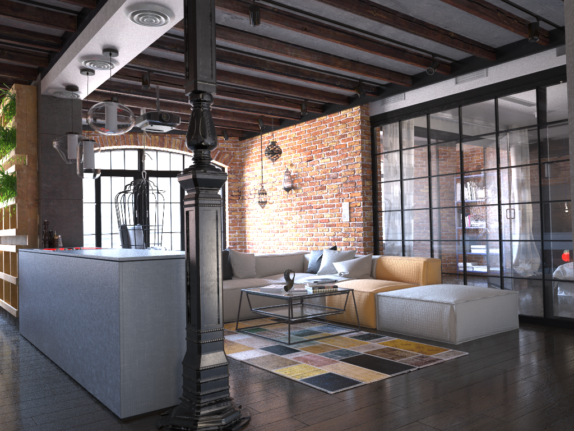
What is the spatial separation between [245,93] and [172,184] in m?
40.5

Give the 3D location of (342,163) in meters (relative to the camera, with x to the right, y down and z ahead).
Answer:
(0.75, -0.75, 6.75)

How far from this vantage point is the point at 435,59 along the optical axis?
204 inches

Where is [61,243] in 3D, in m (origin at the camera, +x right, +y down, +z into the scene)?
(-2.29, 0.26, 5.07)

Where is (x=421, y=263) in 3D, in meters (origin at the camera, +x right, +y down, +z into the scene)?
(1.43, 0.48, 5.29)

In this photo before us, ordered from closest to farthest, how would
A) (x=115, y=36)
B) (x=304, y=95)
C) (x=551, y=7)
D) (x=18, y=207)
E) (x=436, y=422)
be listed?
(x=436, y=422) → (x=115, y=36) → (x=551, y=7) → (x=18, y=207) → (x=304, y=95)

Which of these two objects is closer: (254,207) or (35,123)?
(35,123)

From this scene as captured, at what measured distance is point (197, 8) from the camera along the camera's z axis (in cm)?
254

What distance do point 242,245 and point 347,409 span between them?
6242 mm

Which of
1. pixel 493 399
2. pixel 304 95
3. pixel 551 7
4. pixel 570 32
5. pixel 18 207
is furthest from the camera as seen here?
pixel 304 95

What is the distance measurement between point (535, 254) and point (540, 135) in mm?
1159

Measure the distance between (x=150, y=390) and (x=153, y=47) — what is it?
303cm

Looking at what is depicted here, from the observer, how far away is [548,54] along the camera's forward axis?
473 cm

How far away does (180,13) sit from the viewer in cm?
330

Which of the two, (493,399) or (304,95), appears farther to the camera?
(304,95)

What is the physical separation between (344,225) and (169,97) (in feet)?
9.16

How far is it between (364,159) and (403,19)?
257 cm

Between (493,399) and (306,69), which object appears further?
(306,69)

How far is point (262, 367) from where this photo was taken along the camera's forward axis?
3484 millimetres

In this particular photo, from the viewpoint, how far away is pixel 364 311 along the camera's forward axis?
4.82 meters

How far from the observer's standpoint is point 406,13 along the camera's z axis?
4098 millimetres

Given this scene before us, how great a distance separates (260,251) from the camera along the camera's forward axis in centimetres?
832

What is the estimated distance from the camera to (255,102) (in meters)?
6.83
